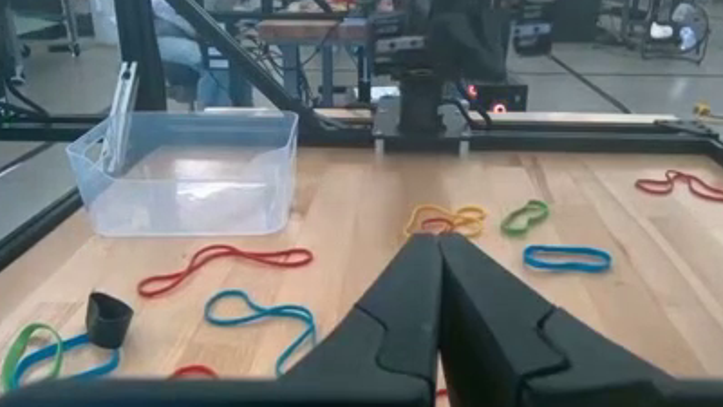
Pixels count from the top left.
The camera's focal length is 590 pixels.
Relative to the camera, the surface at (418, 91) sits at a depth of 728 mm.
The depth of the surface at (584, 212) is 581 mm.
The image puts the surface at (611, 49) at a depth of 4162 mm.
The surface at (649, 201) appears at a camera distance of 603 mm.
